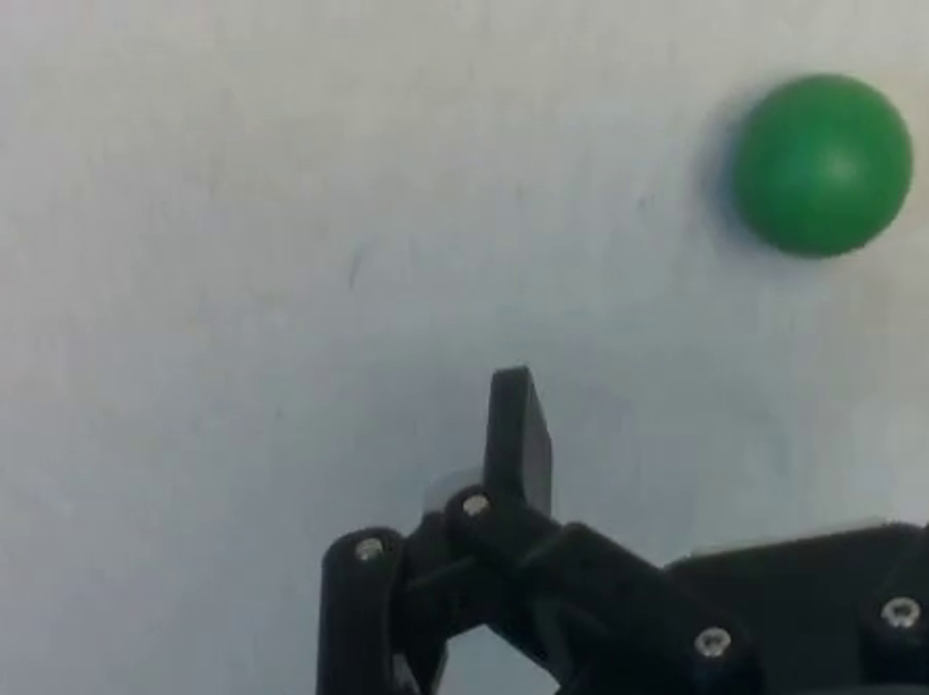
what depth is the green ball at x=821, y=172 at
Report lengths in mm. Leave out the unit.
296
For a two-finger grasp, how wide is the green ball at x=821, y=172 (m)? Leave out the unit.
0.042
